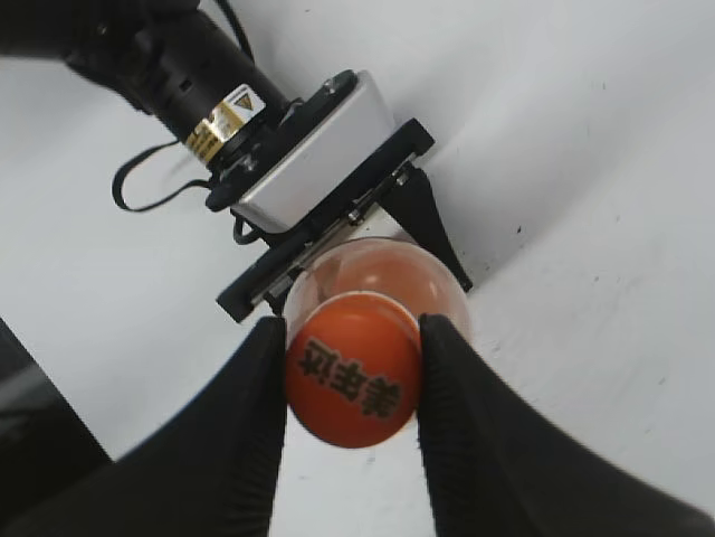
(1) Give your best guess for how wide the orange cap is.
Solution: approximately 3 cm
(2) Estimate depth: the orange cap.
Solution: approximately 11 cm
